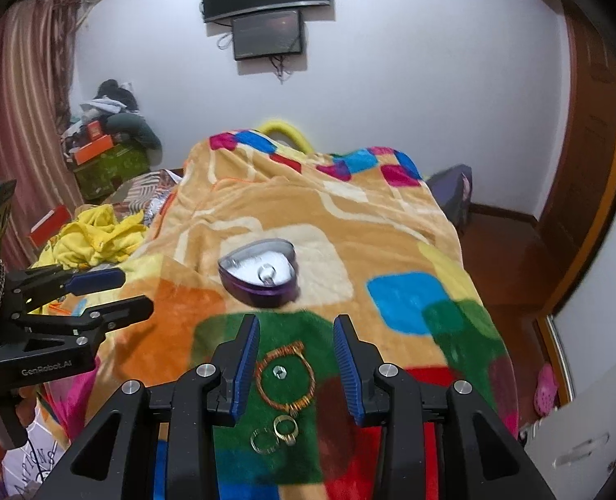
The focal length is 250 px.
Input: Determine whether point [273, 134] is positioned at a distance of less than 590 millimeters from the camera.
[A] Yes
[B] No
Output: B
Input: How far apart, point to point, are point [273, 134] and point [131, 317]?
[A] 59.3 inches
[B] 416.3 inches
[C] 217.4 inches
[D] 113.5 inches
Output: A
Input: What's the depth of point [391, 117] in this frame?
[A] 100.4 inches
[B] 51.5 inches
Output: B
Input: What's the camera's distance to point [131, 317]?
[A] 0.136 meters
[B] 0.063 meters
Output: A
